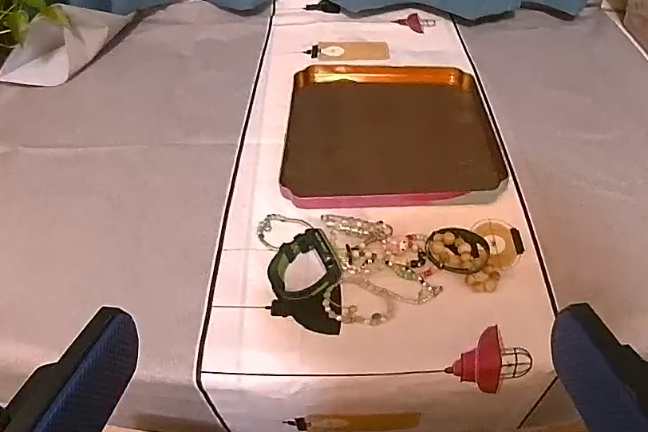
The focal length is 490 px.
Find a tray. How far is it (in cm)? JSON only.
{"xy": [375, 134], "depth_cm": 60.5}
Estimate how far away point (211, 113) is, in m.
0.643
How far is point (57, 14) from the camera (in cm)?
67.5
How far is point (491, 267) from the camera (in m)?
0.451
